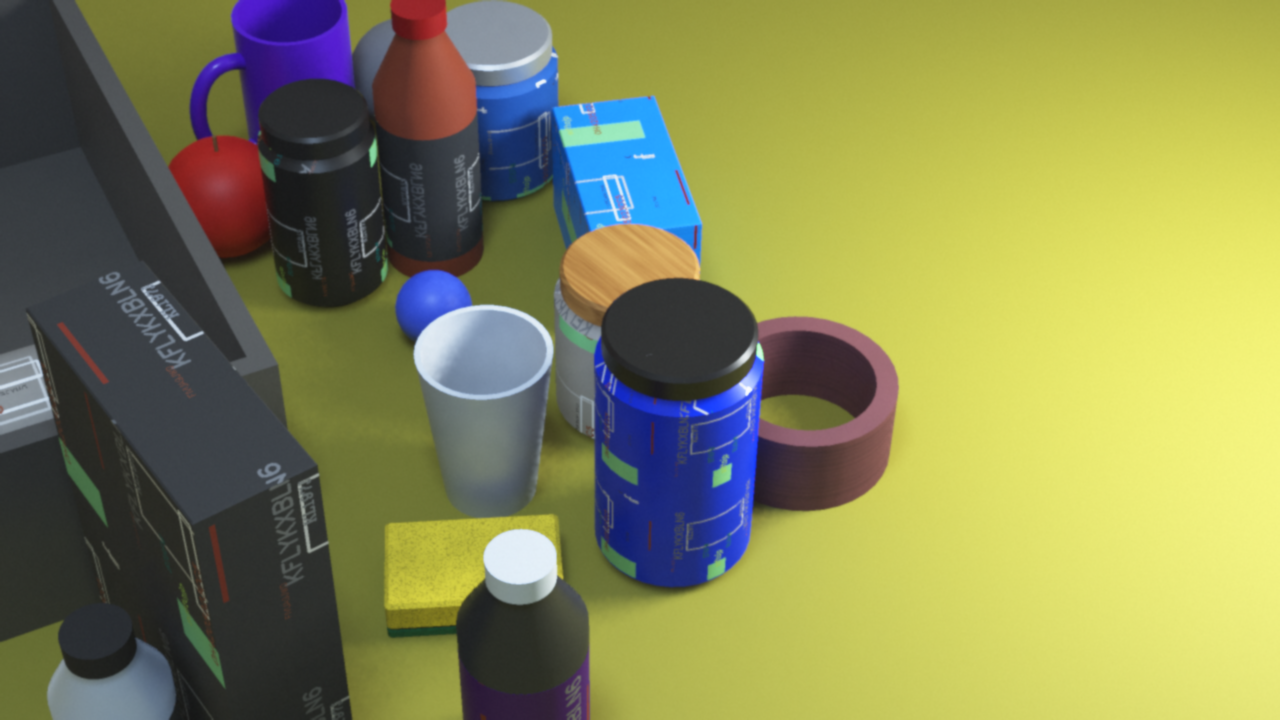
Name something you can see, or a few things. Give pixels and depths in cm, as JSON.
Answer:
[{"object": "jar", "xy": [322, 192], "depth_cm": 109.3}, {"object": "bottle", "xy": [523, 637], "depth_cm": 84.1}]

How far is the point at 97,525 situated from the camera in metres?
0.908

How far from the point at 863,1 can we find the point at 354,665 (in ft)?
2.154

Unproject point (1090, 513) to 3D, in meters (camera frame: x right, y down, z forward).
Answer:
(0.235, 0.080, 1.047)

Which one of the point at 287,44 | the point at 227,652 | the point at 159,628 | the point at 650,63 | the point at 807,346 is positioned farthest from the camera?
the point at 650,63

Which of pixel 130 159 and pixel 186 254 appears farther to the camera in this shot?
pixel 130 159

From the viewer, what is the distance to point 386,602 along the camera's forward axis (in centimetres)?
96.7

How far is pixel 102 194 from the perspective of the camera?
1226 millimetres

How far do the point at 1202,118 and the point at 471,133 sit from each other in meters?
0.495

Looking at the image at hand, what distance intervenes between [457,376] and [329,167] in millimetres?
145

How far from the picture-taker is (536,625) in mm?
841

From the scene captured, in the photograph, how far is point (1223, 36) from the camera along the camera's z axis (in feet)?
4.511

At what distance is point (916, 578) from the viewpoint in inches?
39.89

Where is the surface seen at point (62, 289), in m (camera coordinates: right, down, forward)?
(-0.334, -0.041, 1.161)

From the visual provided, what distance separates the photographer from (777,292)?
117.3cm

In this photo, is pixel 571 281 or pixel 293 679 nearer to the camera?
pixel 293 679

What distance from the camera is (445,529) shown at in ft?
3.283

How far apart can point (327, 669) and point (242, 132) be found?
0.516 meters
